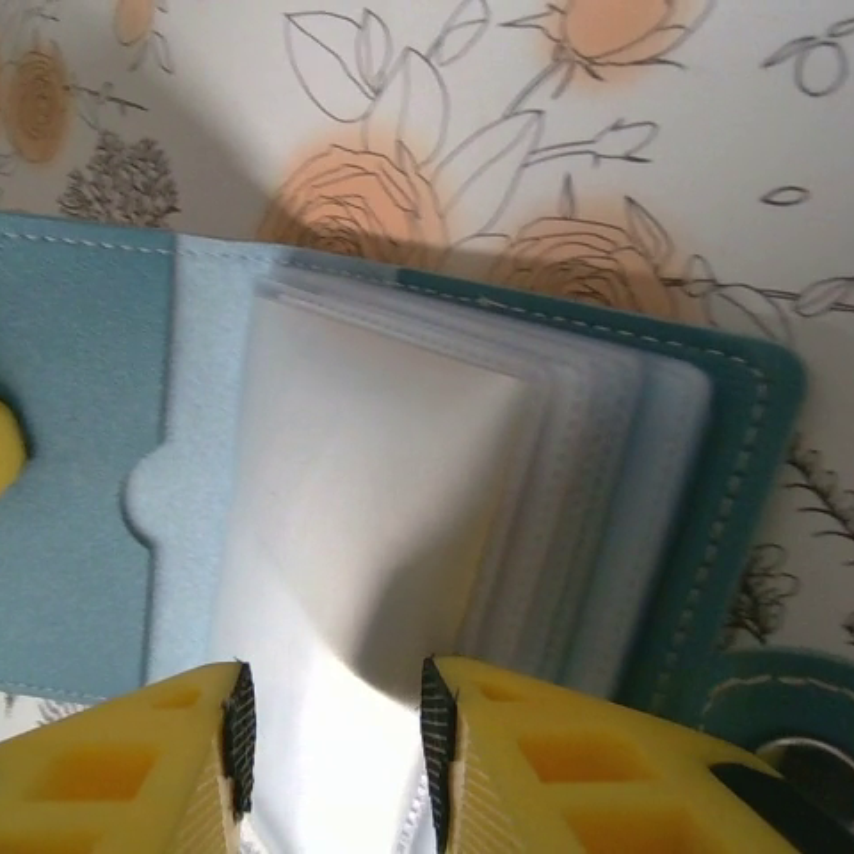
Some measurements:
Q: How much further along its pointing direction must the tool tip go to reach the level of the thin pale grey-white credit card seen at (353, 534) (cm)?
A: 1.3cm
